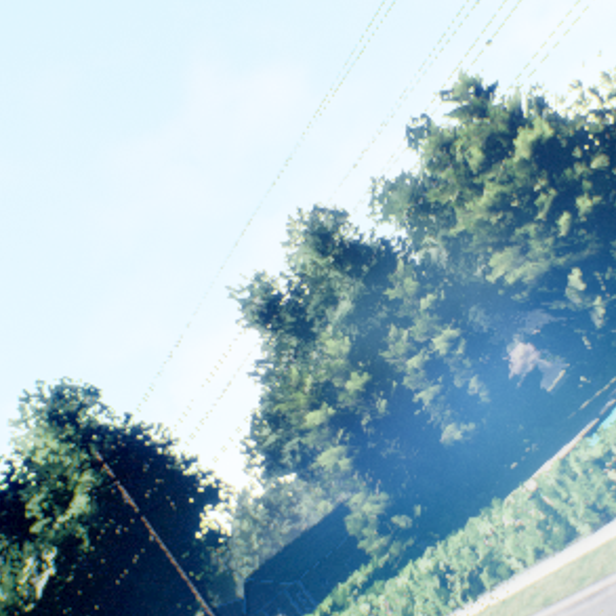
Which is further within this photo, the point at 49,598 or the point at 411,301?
the point at 411,301

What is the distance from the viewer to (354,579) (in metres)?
33.3

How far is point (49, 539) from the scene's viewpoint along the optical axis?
40.1 m

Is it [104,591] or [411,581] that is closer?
[411,581]

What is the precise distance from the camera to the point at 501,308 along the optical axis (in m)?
73.7

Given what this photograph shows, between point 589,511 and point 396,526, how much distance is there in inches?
792

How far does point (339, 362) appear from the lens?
39597 mm

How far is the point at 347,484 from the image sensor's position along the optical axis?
35.5 m

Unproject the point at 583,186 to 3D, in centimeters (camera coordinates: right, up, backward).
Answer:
(1913, 833, -4466)

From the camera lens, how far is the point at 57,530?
4306 cm

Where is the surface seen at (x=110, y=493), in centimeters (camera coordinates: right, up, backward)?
(-1107, -1089, -4052)

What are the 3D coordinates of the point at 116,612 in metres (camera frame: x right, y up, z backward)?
(-10.62, -17.58, -39.45)

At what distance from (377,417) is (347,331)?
1347 cm

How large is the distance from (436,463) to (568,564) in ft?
74.1

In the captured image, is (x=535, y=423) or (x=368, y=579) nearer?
(x=368, y=579)

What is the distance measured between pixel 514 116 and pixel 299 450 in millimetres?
31914

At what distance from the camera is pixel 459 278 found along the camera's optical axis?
75.5 m

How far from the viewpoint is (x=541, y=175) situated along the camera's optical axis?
46634 millimetres

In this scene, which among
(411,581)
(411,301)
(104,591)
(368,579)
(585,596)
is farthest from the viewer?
(411,301)

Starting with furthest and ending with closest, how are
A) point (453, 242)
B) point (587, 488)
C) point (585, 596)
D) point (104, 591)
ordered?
point (453, 242)
point (104, 591)
point (587, 488)
point (585, 596)

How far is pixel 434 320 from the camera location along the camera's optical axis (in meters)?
47.0

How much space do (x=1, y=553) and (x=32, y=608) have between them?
7.93 metres

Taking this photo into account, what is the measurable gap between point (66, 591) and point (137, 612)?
4.12 meters
